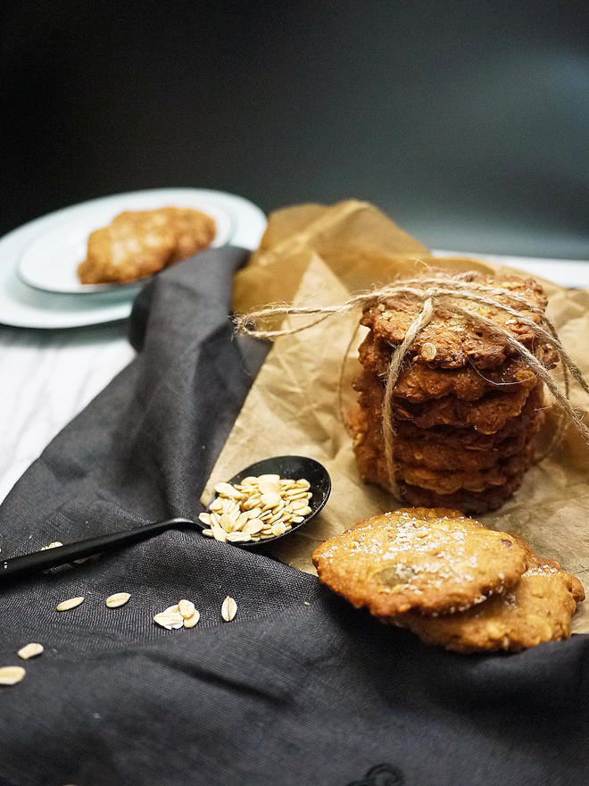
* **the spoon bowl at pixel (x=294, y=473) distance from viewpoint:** 42 centimeters
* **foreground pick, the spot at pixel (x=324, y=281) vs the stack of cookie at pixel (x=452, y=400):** the stack of cookie at pixel (x=452, y=400)
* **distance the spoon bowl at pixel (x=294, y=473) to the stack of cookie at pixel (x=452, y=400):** 8 centimeters
